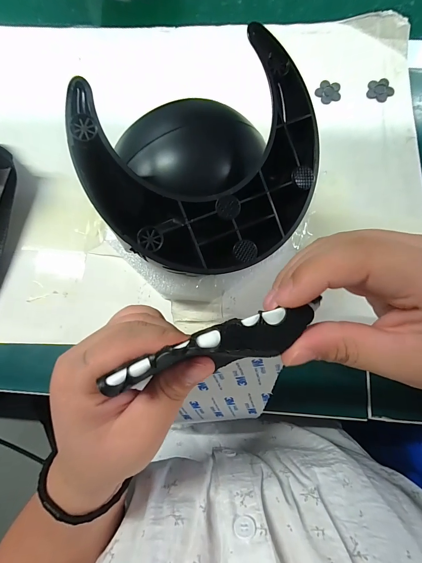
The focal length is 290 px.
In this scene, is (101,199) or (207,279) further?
(207,279)

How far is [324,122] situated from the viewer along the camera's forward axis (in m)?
0.289

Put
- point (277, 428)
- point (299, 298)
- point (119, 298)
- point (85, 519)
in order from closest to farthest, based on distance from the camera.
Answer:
point (299, 298), point (85, 519), point (119, 298), point (277, 428)

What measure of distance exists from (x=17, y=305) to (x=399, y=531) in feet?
1.039

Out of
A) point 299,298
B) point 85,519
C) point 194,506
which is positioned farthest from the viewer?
point 194,506

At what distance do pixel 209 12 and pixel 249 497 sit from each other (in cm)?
48.3

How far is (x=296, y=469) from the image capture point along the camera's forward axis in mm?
207

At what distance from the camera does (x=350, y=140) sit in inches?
11.18

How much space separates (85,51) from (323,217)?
1.034ft

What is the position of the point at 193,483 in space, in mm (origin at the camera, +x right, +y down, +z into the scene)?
(-13, 149, 211)

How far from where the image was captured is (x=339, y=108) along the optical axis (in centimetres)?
29.3

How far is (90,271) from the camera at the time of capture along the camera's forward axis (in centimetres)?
26.0

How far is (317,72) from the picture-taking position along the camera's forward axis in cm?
30.1

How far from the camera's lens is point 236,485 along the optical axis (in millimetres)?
200

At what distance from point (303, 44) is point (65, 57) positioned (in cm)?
25.9

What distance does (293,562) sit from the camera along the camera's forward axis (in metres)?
0.159

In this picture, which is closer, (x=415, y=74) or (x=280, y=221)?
(x=280, y=221)

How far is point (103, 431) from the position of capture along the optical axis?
5.30 inches

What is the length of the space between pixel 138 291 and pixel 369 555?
229 mm

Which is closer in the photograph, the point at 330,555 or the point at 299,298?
the point at 299,298

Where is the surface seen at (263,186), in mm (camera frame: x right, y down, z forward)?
(26, -46, 139)

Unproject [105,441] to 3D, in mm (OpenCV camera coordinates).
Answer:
(-50, 76, 135)

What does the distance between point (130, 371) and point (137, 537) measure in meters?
0.140
